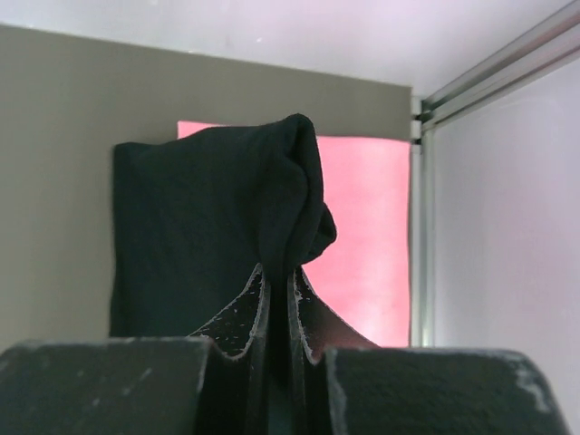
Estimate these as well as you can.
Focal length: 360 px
Seen from the camera, the spot at pixel (526, 244) lies at a depth of 309 mm.
The spot at pixel (159, 56) sits 338 mm from the camera.
From the viewpoint of this photo, the spot at pixel (435, 222) is 427 mm away.
The camera is separated from the spot at pixel (371, 73) by 381 mm.
The vector from the spot at pixel (480, 237) to the spot at pixel (159, 56) has a length of 366 mm.
The spot at pixel (188, 93) lies at roughly 342 mm from the camera.
Taking depth into account, the spot at pixel (435, 222) and the spot at pixel (188, 93) are 312 mm apart.
